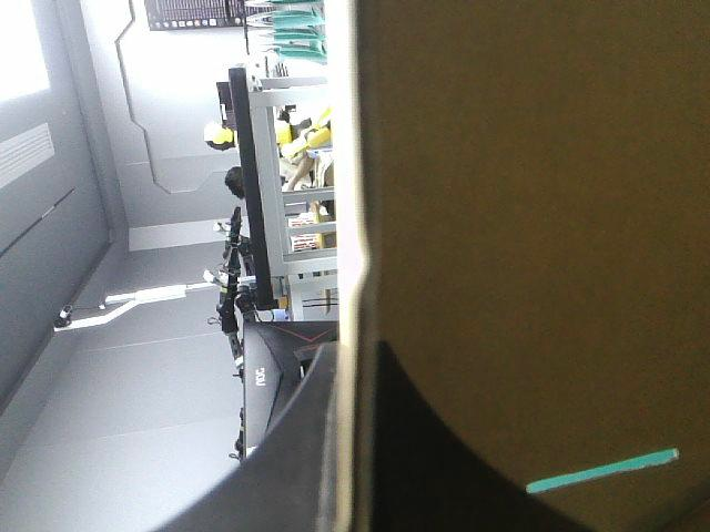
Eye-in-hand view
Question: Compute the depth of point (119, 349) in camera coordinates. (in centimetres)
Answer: 392.8 cm

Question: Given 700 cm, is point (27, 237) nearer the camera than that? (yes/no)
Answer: Yes

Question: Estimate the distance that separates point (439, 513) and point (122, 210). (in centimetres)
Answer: 542.9 cm

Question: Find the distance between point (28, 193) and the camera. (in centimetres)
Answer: 403.7 cm

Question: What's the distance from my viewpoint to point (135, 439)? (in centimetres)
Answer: 320.7 cm

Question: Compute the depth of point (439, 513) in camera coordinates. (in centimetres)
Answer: 6.0 cm

